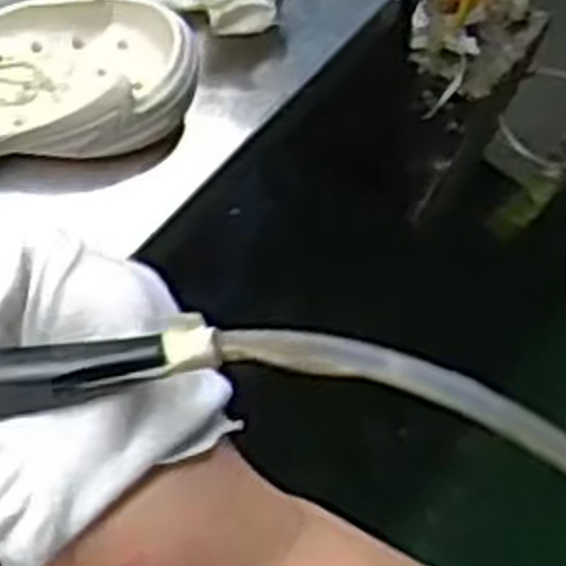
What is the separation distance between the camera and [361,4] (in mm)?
763

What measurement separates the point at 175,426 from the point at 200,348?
0.092 feet

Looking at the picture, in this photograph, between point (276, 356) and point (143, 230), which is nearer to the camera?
point (276, 356)

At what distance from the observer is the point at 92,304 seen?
0.994 ft

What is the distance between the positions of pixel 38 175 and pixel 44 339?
37.4cm

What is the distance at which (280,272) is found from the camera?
128.3 cm

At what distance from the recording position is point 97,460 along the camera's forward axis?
0.977 ft

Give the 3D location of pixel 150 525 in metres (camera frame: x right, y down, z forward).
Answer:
(-0.031, 0.056, 0.304)

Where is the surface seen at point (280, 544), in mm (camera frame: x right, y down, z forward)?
(-1, 62, 318)

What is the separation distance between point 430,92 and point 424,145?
0.057m

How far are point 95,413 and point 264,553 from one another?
53 millimetres

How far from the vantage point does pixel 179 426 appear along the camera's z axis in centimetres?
30.8

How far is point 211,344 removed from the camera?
28.8 centimetres

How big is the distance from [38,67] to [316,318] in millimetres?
613

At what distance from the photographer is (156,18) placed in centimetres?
66.9

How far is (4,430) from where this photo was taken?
0.974 feet

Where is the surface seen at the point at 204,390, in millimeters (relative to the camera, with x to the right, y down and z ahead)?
(-19, 26, 317)

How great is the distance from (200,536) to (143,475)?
2.0cm

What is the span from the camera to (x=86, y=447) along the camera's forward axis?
297 mm

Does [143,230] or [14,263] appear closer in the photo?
[14,263]
